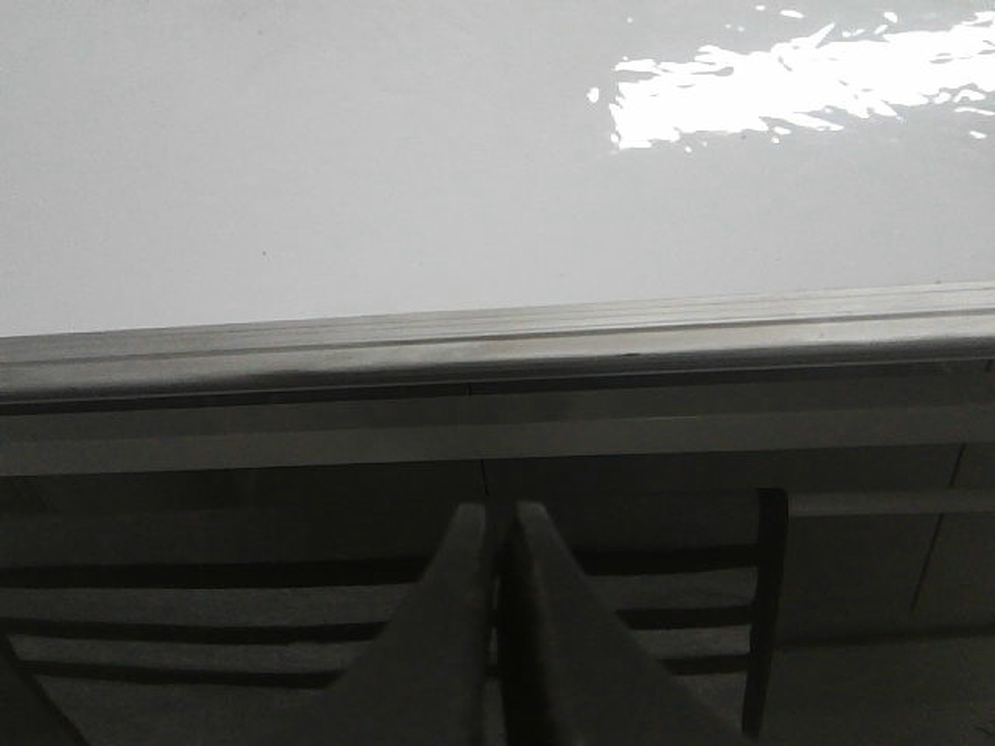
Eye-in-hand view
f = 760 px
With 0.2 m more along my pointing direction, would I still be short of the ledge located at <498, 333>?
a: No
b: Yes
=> a
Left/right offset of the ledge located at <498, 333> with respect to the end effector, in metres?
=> 0.002 m to the right
